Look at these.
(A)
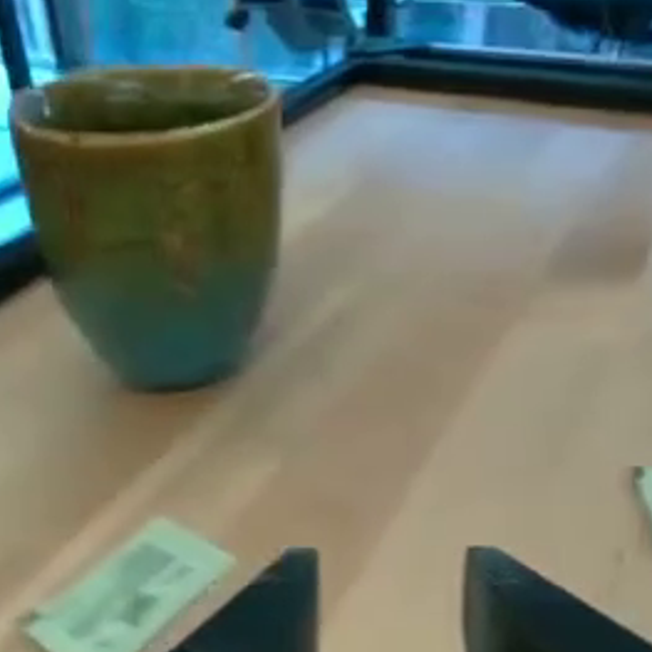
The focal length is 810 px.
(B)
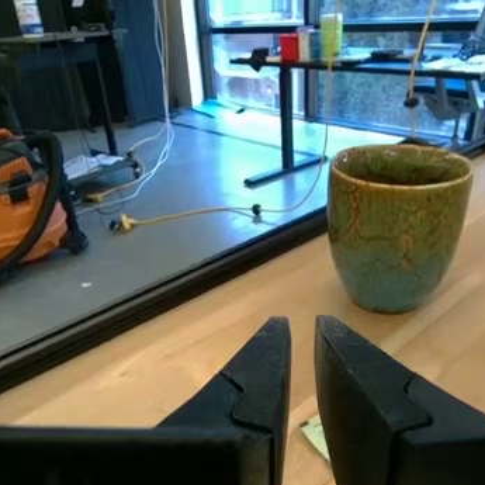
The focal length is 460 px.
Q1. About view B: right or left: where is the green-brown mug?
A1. right

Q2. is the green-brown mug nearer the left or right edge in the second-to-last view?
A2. left

